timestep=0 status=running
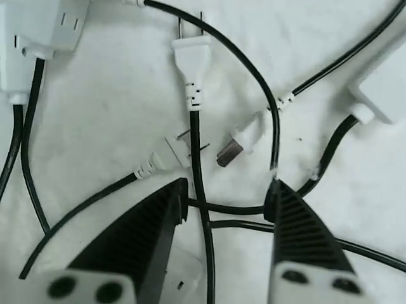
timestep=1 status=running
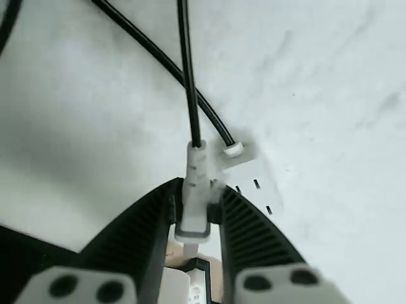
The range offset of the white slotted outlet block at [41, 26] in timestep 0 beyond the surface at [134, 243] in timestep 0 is 6.1 cm.
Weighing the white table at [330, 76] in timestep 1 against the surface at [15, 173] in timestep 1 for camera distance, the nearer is the white table at [330, 76] in timestep 1.
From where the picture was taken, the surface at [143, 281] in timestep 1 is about 7.8 cm away.
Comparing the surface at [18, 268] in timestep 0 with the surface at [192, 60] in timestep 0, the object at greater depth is the surface at [18, 268] in timestep 0.
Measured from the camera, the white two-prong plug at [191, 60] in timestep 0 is 15.4 cm away.
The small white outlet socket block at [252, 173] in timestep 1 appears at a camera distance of 16.9 cm.
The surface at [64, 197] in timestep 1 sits 21.1 cm from the camera.
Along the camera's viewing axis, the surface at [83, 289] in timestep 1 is 7.1 cm out.
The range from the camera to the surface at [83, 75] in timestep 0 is 18.3 cm.
